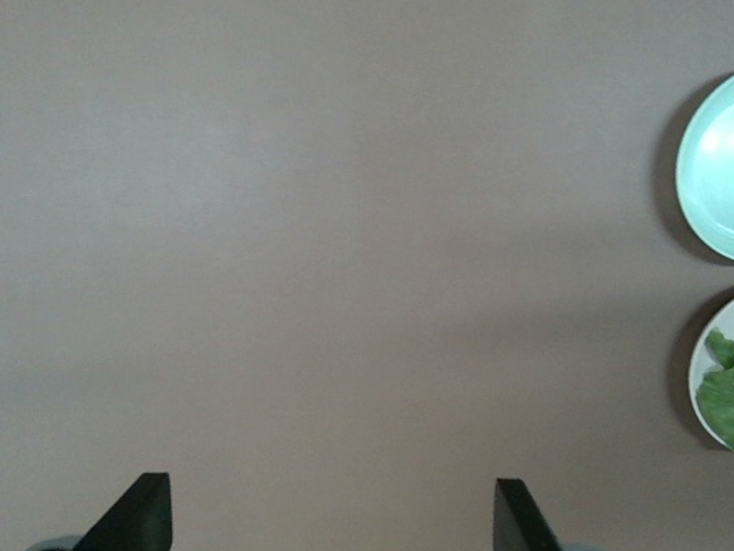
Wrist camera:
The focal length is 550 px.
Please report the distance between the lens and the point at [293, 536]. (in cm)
63.6 cm
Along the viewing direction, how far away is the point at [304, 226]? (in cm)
58.3 cm
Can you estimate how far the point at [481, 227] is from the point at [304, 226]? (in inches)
7.3 in
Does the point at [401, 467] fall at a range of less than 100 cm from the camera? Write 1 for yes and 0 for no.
1
